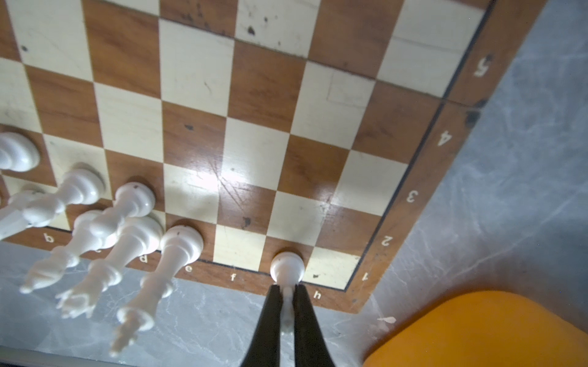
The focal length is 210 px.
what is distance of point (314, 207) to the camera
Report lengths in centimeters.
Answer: Roughly 10 cm from the viewpoint.
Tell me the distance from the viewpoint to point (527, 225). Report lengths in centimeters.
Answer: That's 11 cm.
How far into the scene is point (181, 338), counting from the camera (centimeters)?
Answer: Looks like 18 cm.
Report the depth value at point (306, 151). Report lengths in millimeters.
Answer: I'd estimate 86 mm.
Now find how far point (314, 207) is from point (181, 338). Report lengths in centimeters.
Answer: It's about 17 cm.
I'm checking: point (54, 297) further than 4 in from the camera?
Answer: Yes.
